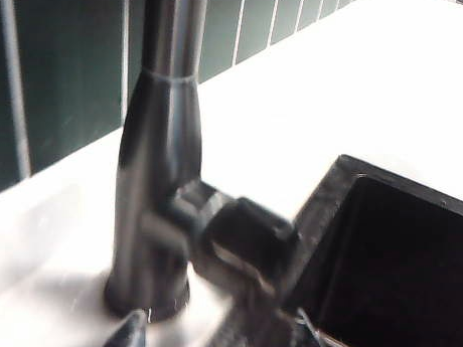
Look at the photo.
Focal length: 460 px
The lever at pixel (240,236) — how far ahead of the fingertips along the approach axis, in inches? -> 4 inches
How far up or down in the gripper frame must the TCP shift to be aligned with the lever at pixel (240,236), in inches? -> down 2 inches
